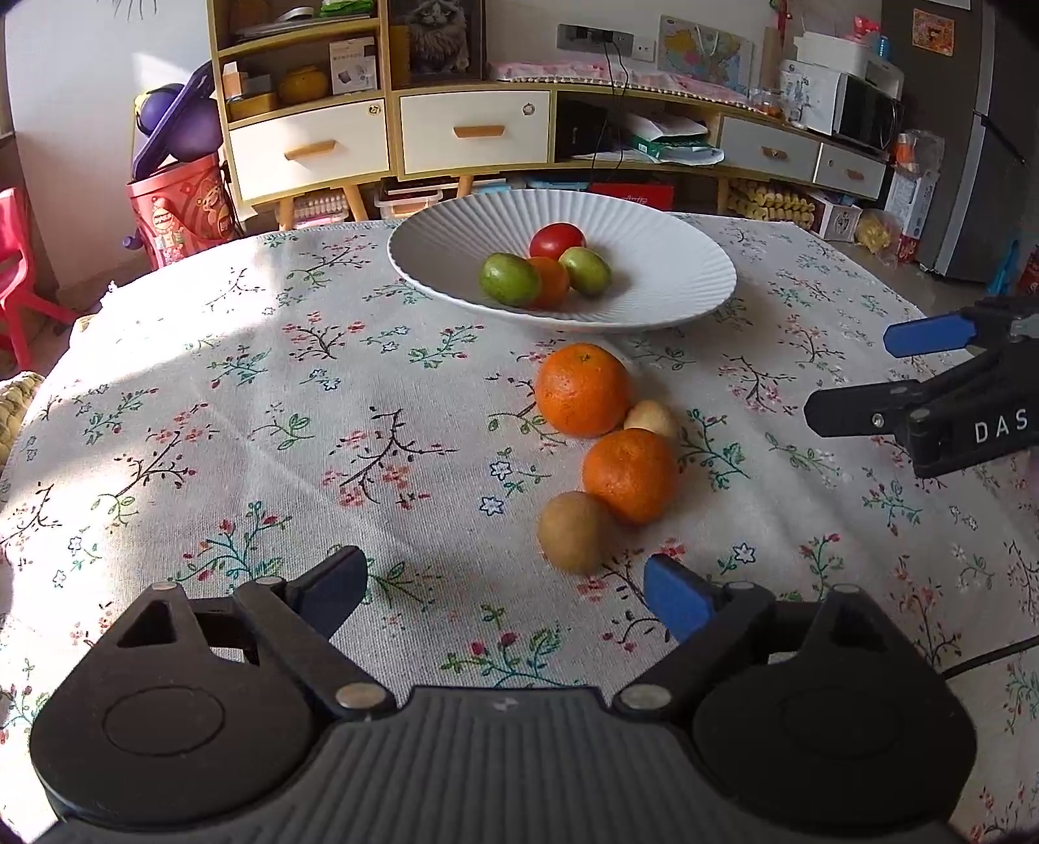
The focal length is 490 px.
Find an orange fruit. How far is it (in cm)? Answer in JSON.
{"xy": [582, 391], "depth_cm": 19.3}
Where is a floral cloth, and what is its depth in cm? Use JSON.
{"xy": [268, 402], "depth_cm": 22.3}
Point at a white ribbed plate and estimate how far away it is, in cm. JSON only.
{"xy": [673, 274], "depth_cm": 28.4}
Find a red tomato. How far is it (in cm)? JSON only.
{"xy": [553, 238], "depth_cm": 29.6}
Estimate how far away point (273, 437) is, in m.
0.208
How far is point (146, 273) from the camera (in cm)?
110.4
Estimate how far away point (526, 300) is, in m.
0.246
